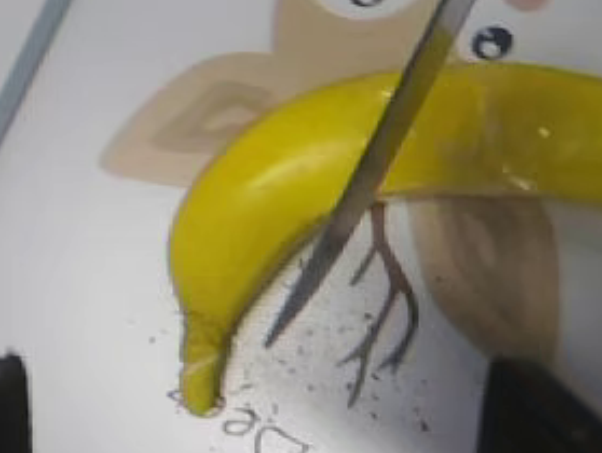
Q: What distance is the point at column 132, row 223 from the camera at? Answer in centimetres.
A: 31.2
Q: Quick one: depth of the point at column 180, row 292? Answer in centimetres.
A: 28.6
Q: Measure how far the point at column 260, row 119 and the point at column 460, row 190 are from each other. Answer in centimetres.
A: 5.5
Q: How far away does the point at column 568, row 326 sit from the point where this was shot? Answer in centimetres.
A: 29.4
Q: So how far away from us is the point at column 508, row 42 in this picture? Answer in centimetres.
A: 29.9
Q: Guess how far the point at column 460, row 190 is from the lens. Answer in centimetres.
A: 27.8
